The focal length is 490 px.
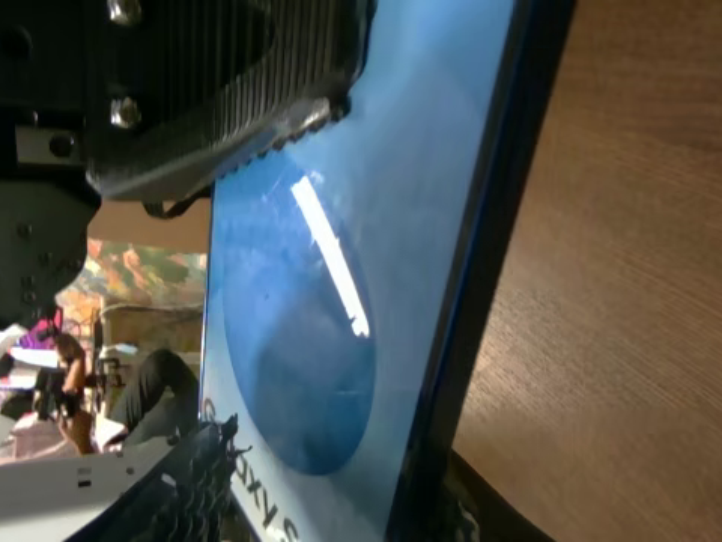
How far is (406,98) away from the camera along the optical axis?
0.063 m

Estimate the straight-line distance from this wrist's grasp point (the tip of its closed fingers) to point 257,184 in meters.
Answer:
0.053

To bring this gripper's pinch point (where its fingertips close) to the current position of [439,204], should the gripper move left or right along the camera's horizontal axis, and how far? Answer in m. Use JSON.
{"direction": "right", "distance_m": 0.019}

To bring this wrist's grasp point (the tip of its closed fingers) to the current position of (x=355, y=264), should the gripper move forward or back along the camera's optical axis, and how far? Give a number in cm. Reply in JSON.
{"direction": "back", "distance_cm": 2.0}

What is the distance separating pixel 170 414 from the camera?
1.482 metres

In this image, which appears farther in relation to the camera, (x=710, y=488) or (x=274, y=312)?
(x=710, y=488)

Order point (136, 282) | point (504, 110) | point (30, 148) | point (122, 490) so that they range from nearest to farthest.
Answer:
point (504, 110)
point (30, 148)
point (122, 490)
point (136, 282)

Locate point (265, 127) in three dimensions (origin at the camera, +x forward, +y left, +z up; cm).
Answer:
(7.8, 1.6, 2.3)

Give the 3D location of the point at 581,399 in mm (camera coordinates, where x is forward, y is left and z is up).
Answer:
(287, -123, -73)

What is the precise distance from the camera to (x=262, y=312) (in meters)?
0.099

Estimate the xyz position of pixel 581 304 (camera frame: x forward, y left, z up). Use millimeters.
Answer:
(292, -125, -19)

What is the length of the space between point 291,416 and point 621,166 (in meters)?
0.258

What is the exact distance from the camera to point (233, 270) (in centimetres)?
10.7

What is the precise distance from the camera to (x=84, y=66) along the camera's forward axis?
0.106 meters

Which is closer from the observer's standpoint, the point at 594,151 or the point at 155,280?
the point at 594,151

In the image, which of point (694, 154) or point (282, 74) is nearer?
point (282, 74)

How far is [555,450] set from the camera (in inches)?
11.65

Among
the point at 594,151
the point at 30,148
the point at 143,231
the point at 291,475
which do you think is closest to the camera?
the point at 291,475

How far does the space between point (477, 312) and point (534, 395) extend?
27.2cm

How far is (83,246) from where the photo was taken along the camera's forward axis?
0.202 m

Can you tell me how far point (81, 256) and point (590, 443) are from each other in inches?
10.96

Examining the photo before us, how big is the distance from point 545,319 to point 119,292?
2.511 m

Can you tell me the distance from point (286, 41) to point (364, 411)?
0.186ft

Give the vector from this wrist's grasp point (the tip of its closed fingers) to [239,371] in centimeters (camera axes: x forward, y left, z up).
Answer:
(1.5, 1.9, 1.2)

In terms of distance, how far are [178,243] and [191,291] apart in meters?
1.851

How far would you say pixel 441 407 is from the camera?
69mm

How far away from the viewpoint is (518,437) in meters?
0.318
